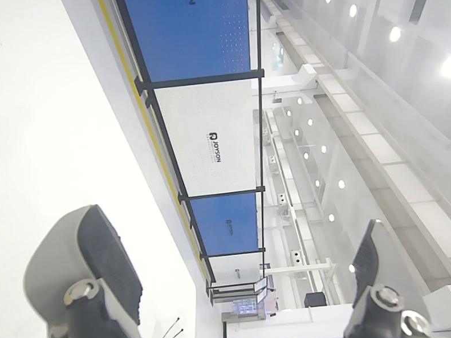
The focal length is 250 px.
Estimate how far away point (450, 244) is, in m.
3.52
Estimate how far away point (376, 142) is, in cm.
461.1
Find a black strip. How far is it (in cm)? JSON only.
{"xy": [251, 74], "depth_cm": 183.0}
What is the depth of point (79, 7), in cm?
130.7
